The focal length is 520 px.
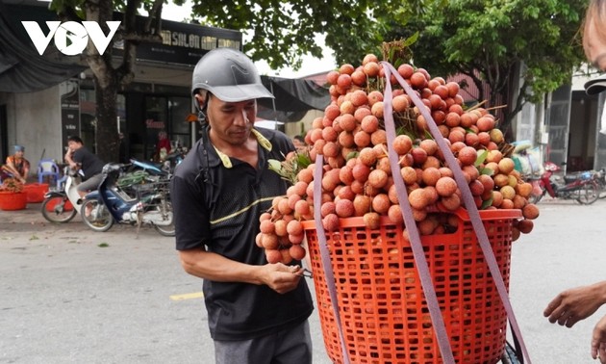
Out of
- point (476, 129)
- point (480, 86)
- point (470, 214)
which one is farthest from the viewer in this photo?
point (480, 86)

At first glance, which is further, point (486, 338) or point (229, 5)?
point (229, 5)

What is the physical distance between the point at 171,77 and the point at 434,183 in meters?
13.1

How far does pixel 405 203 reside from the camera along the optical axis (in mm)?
1078

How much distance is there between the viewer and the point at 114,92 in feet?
28.9

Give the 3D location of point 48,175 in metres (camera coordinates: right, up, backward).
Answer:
(-5.61, 0.14, -11.45)

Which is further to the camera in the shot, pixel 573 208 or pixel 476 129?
pixel 573 208

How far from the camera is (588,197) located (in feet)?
42.0

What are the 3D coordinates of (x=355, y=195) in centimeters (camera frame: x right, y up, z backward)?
(12, -3, -121)

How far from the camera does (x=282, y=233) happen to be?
139cm

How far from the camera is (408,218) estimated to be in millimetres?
1072

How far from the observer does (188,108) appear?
15.1m

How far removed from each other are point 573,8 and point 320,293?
1260 centimetres

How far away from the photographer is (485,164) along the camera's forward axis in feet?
4.14

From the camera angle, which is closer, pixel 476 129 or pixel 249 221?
pixel 476 129

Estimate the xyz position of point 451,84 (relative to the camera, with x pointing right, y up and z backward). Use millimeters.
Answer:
(395, 259, -1379)

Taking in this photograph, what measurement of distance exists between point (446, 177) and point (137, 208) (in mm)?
7527

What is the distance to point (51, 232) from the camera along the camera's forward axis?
8211 millimetres

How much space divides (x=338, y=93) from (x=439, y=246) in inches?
20.3

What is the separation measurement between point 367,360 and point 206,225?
2.66 feet

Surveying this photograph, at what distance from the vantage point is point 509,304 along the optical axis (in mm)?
1110

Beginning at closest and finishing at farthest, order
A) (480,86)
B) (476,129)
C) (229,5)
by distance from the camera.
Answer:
(476,129), (229,5), (480,86)

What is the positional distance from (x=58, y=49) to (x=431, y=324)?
9.86 metres
